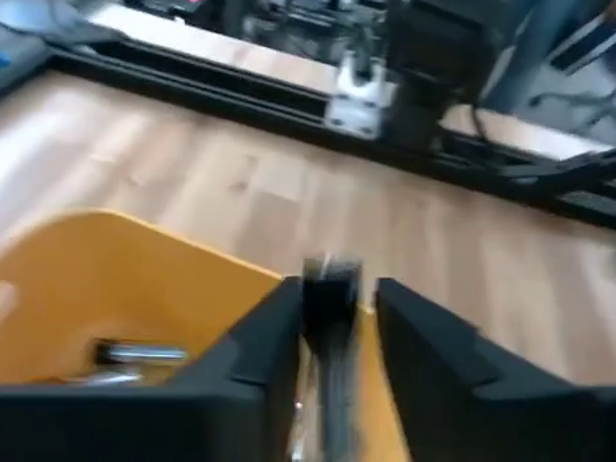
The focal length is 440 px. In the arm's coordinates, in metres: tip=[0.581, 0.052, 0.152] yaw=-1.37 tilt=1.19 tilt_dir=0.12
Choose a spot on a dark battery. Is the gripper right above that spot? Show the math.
Dark battery: pixel (332, 315)
Where the gripper would land: (345, 299)
Error right in the picture ~ -0.004 m
Error up in the picture ~ -0.006 m
Picture right, in the arm's axes = (cos(yaw), sin(yaw)) = (cos(-1.37), sin(-1.37)) = (0.199, -0.980)
Picture up, in the arm's axes = (-sin(yaw), cos(yaw)) = (0.980, 0.199)
Move = error right * picture right + error up * picture up = -0.004 * (0.199, -0.980) + (-0.006) * (0.980, 0.199) = (-0.007, 0.003) m
New position = tip + move = (0.581, 0.052) + (-0.007, 0.003) = (0.574, 0.055) m
Distance to move = sqrt((-0.007)**2 + 0.003**2) = 0.008 m
Lined up (within 0.02 m)? 0.008 < 0.02, so yes
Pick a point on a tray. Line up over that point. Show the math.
Tray: pixel (176, 299)
Where the gripper would land: (345, 299)
Error right in the picture ~ -0.060 m
Error up in the picture ~ 0.081 m
Picture right, in the arm's axes = (cos(yaw), sin(yaw)) = (cos(-1.37), sin(-1.37)) = (0.199, -0.980)
Picture up, in the arm's axes = (-sin(yaw), cos(yaw)) = (0.980, 0.199)
Move = error right * picture right + error up * picture up = -0.060 * (0.199, -0.980) + 0.081 * (0.980, 0.199) = (0.067, 0.075) m
New position = tip + move = (0.581, 0.052) + (0.067, 0.075) = (0.648, 0.127) m
Distance to move = sqrt(0.067**2 + 0.075**2) = 0.101 m
Lined up already (within 0.02 m)? 0.101 >= 0.02, so no
